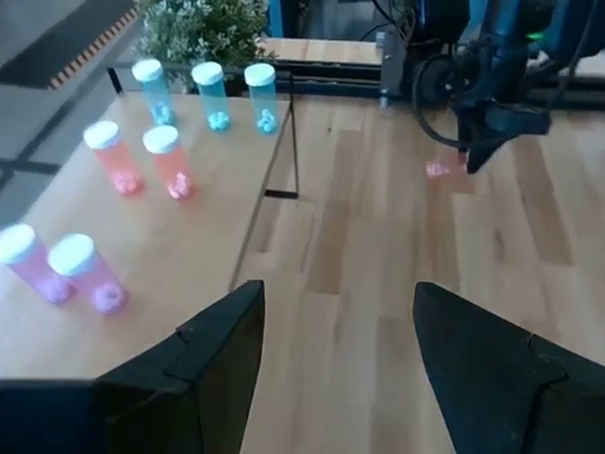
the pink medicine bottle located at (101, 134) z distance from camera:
32 centimeters
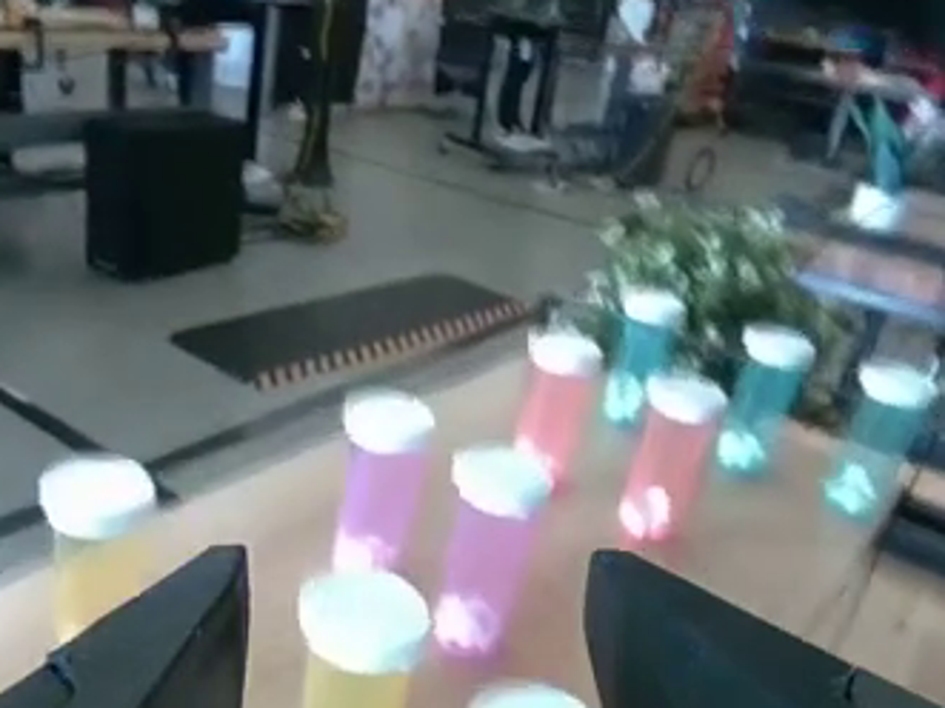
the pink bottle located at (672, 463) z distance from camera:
34 centimeters
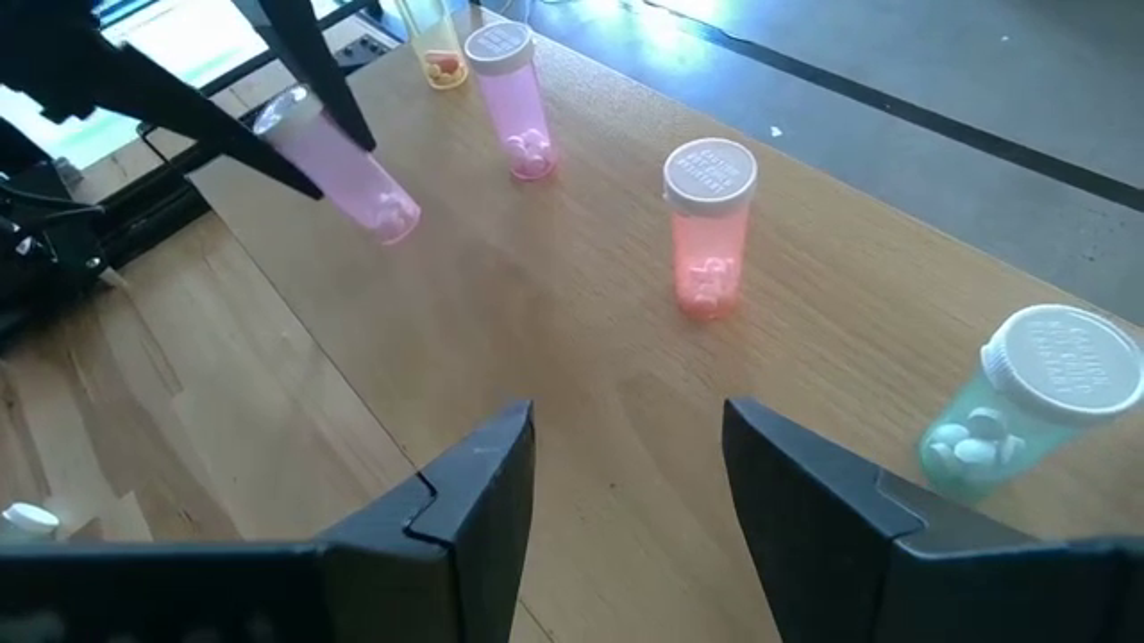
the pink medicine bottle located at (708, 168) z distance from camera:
17 centimeters
